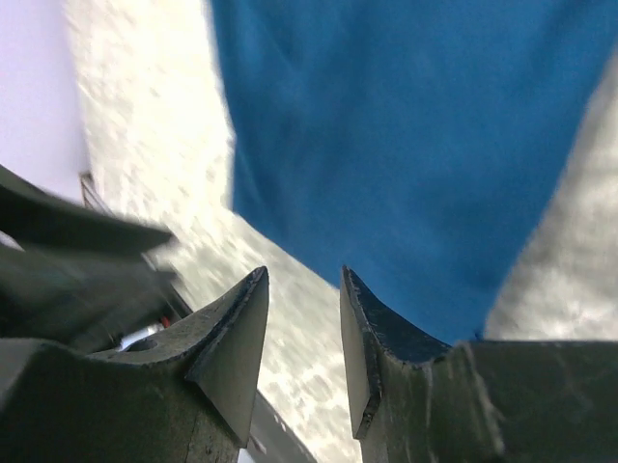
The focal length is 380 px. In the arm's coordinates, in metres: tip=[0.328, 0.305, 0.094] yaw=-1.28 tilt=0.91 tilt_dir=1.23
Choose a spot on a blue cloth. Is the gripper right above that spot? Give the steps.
Blue cloth: at (407, 127)
Where the gripper would land: (414, 226)
Error right in the picture: about -0.007 m
Error up in the picture: about 0.049 m
Picture right, in the arm's axes = (cos(yaw), sin(yaw)) = (cos(-1.28), sin(-1.28)) = (0.287, -0.958)
Picture up, in the arm's axes = (-sin(yaw), cos(yaw)) = (0.958, 0.287)
Move = error right * picture right + error up * picture up = -0.007 * (0.287, -0.958) + 0.049 * (0.958, 0.287) = (0.045, 0.021) m
Target = tip + move = (0.328, 0.305) + (0.045, 0.021) = (0.373, 0.326) m
Distance to move = sqrt(0.045^2 + 0.021^2) = 0.050 m
Lined up (within 0.02 m)? 0.050 >= 0.02, so no
